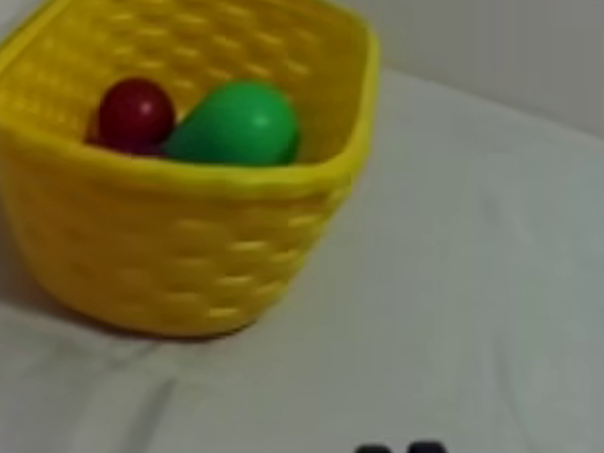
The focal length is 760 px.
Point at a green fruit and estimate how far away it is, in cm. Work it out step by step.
Location: (238, 128)
Opposite edges: (185, 119), (296, 126)
Apparent size = √((296 - 185)² + (126 - 119)²) = 111 px
Actual size ≈ 6.6 cm
Depth = focal length · actual size / apparent size = 760 · 6.6 / 111 = 45.2 cm
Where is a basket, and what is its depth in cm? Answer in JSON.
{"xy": [165, 244], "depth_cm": 31.5}
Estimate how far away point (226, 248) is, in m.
0.320
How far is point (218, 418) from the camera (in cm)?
34.3
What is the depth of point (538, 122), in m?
0.641
